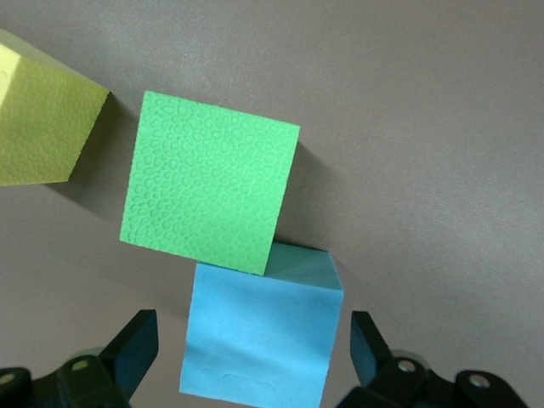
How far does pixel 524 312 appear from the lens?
0.622ft

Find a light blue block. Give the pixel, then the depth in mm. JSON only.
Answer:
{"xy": [258, 337], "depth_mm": 135}

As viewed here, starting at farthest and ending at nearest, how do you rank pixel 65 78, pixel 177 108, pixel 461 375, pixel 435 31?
1. pixel 435 31
2. pixel 65 78
3. pixel 177 108
4. pixel 461 375

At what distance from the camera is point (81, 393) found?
86 mm

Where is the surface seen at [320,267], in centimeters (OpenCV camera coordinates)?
(2.2, 2.9, 15.8)

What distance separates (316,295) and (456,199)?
0.352 ft

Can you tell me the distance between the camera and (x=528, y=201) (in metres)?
0.181

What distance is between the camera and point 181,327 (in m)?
0.202

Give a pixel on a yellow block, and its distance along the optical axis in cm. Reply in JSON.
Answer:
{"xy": [43, 119], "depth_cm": 15.3}

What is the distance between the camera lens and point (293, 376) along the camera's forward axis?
136mm

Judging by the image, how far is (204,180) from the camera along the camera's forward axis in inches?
4.95

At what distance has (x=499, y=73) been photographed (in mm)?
173

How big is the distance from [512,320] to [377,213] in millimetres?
102

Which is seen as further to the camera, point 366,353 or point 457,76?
point 457,76

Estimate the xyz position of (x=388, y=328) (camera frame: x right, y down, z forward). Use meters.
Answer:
(0.068, 0.072, 0.195)

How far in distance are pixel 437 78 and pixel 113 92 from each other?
0.180 m

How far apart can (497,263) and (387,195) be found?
7.5 cm

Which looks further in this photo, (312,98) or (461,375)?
(312,98)

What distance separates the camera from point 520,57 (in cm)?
17.2
